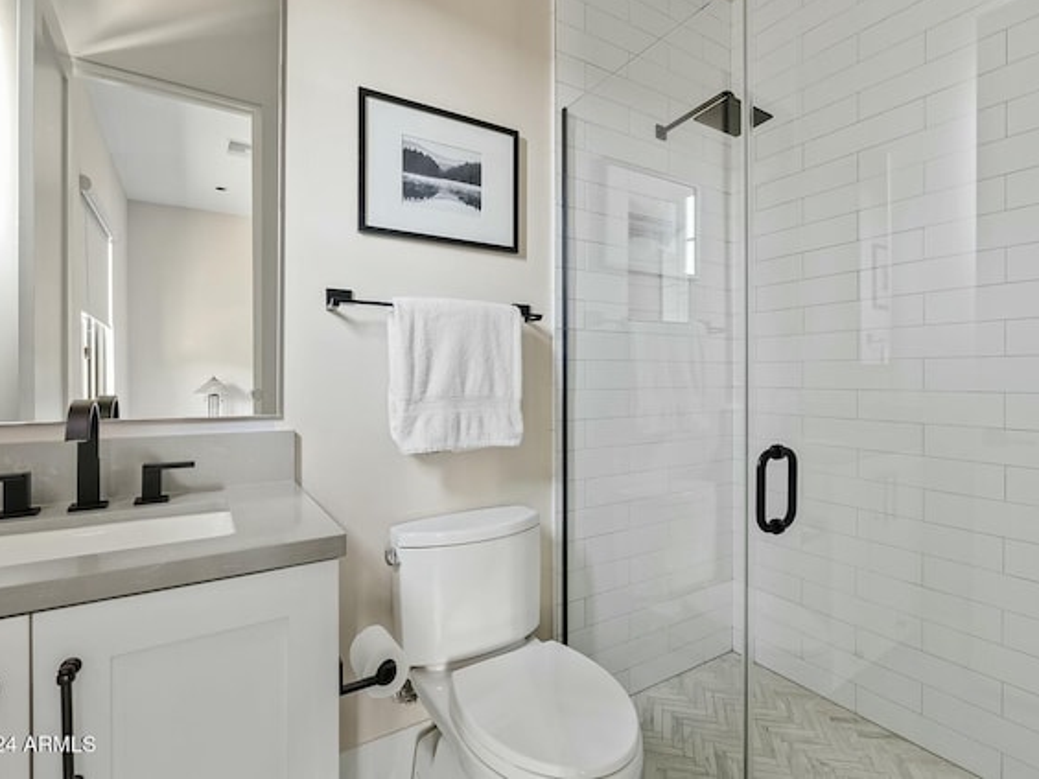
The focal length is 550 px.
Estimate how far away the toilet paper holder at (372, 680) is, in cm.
120.7
